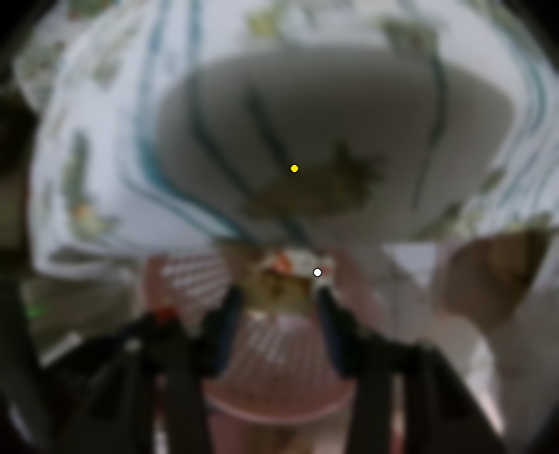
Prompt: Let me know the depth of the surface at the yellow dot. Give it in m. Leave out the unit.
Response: 0.051

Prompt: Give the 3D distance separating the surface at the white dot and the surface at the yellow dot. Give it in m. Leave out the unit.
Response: 0.290

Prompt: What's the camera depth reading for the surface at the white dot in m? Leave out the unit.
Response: 0.326

